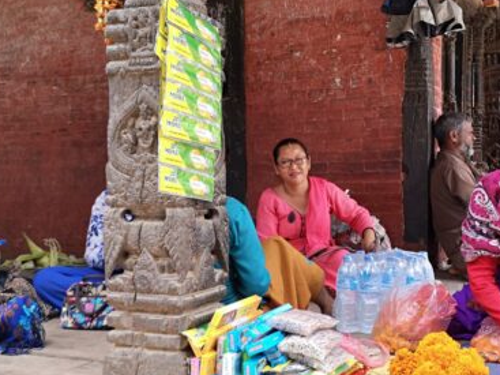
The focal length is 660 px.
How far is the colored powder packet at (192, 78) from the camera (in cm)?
283.2
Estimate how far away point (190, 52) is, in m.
2.836
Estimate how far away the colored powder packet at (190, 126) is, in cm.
279.9
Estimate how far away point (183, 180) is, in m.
2.768
